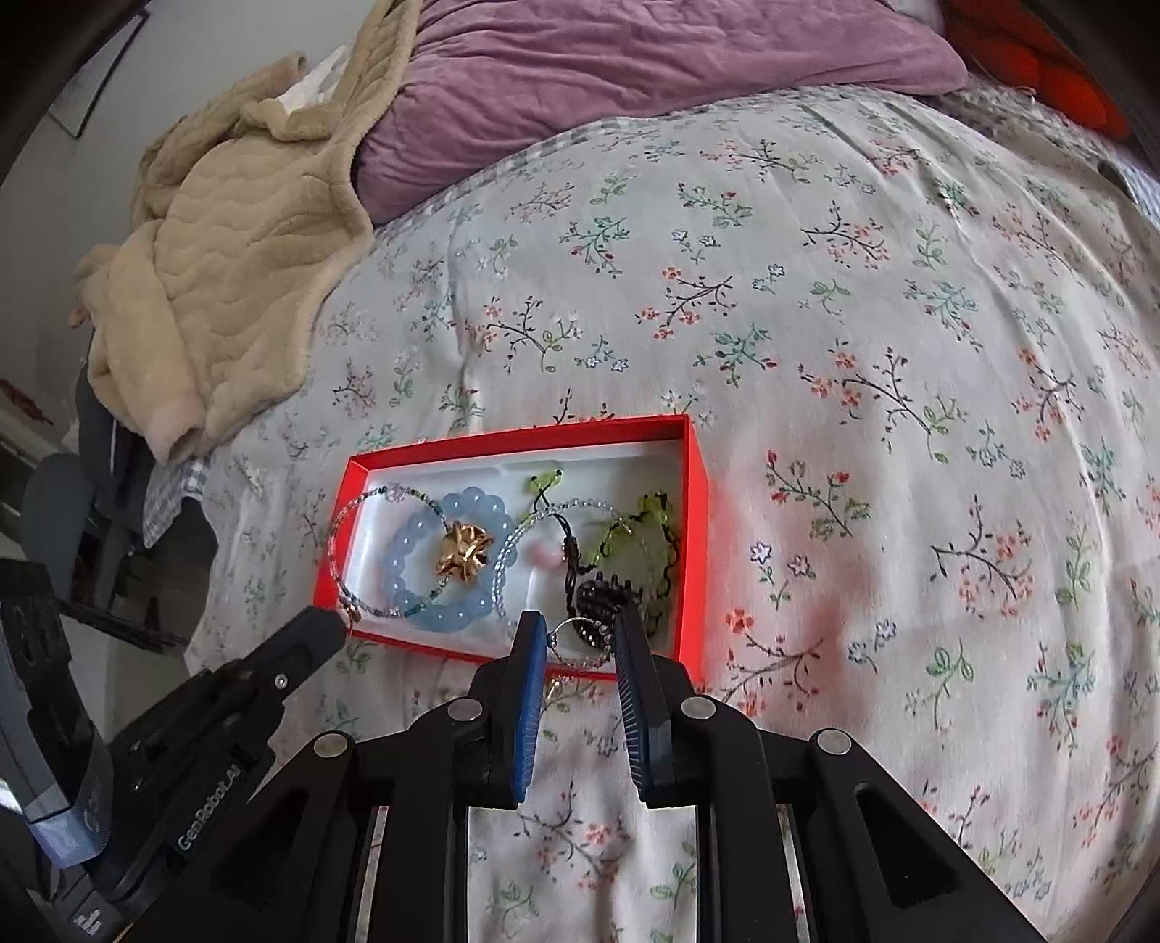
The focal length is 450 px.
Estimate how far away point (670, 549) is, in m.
0.147
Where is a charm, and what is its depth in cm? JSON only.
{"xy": [461, 548], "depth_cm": 18.8}
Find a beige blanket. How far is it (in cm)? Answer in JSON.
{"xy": [251, 220], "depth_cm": 41.1}
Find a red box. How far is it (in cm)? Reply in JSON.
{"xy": [642, 427], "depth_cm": 16.4}
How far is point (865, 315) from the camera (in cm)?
18.5
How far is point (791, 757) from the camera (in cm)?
6.5
